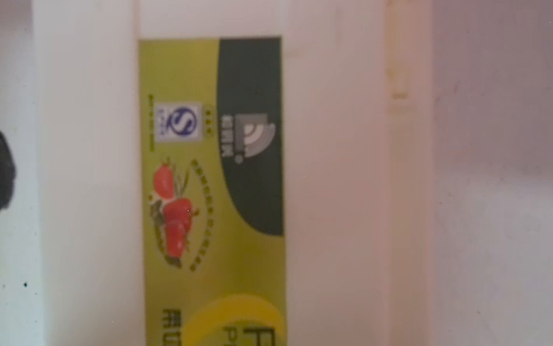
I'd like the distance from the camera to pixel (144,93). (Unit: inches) 3.0 in or so.
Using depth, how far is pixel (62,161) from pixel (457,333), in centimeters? Straight line: 16.6 cm.
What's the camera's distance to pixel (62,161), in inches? 2.9 in or so.
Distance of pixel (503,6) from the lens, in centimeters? About 16.8 cm from the camera.
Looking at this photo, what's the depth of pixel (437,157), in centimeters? Roughly 17.3 cm from the viewpoint.
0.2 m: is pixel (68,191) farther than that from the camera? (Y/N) N
